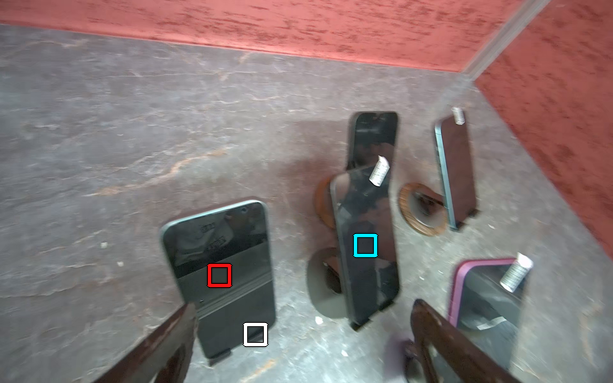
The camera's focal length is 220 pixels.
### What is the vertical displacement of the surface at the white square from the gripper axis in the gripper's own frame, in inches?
Moving 5.2 inches down aligns it.

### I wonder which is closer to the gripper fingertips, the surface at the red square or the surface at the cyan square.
Go with the surface at the red square.

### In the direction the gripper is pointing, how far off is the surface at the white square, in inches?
About 2.9 inches.

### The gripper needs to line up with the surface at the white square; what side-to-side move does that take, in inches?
1.9 inches to the left, roughly.

